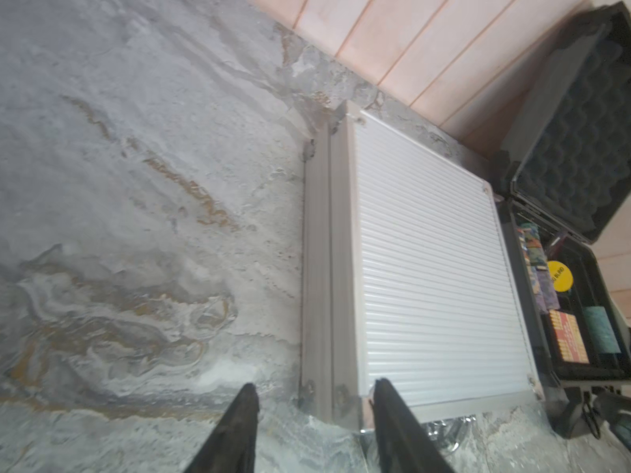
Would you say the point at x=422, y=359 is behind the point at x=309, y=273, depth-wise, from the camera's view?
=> Nope
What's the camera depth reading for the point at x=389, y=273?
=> I'd estimate 17.0 centimeters.
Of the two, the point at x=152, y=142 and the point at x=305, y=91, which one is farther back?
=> That's the point at x=305, y=91.
